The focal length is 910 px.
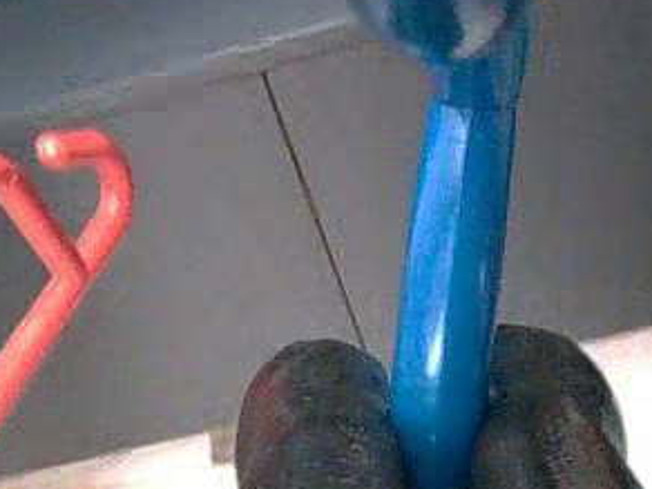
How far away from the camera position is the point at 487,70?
0.08 meters

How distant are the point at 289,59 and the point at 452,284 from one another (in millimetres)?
422

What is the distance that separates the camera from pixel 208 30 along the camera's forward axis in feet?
1.63

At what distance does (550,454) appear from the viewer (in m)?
0.07

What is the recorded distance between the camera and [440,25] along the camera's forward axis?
68 mm

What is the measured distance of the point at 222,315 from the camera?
0.62 metres

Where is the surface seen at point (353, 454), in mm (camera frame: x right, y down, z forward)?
(2, 17, 73)

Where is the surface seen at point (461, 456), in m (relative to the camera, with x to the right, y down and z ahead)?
(0.012, 0.019, 0.078)

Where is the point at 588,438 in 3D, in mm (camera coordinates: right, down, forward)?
(22, 16, 73)

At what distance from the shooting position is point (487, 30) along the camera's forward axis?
2.71 inches

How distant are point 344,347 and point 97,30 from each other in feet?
1.54

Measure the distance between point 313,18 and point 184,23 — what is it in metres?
0.08

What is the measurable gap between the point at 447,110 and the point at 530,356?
1.04 inches

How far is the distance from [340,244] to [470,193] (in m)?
0.50

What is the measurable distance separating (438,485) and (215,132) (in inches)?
17.77

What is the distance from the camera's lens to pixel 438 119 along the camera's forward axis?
0.276ft

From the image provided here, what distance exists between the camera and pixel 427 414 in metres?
0.08

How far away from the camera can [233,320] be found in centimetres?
62.9
